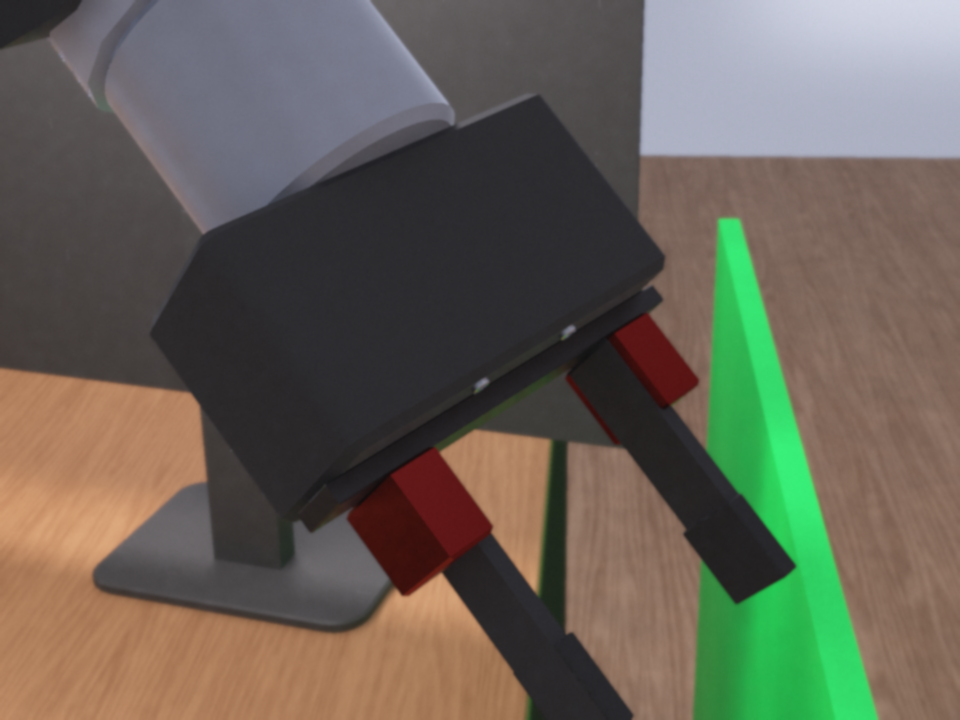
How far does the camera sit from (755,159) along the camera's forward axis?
486.0 cm

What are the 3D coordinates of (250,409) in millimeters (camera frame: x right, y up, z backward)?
(-55, -12, -346)

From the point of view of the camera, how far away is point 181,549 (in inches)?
43.09

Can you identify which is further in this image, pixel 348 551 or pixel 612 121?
pixel 348 551

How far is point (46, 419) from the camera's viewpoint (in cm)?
133.9

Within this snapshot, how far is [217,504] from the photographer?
106.0cm

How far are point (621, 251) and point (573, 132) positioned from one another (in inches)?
20.41

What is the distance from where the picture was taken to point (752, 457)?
3.544ft

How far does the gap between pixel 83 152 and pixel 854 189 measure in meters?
3.803

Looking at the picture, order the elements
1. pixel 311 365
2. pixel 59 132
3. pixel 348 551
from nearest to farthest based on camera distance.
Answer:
pixel 311 365
pixel 59 132
pixel 348 551

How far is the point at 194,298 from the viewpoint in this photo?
0.343 metres

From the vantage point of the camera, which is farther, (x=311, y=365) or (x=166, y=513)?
(x=166, y=513)

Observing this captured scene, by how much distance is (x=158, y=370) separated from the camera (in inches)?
41.92

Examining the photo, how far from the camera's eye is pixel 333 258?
0.344 metres

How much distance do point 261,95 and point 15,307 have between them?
788 mm

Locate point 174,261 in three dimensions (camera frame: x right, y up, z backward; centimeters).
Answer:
(-21.7, 7.0, -102.5)

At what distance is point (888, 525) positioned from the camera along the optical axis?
2.544 metres

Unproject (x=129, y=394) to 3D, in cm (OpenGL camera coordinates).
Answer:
(-33.7, -3.3, -139.0)

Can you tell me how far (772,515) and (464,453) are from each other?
374mm

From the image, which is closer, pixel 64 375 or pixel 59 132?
pixel 59 132

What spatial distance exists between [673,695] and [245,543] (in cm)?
117.6

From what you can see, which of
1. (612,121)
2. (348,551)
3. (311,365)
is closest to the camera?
(311,365)

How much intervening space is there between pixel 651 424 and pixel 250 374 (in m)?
0.115
